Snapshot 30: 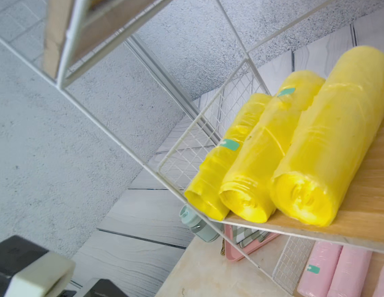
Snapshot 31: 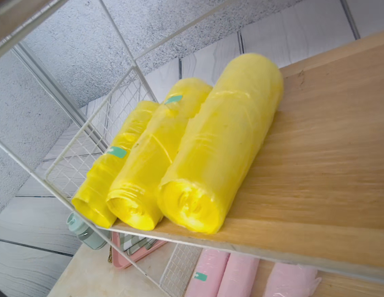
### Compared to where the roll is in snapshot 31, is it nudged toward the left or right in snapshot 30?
Right

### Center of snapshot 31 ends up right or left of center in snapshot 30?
Right

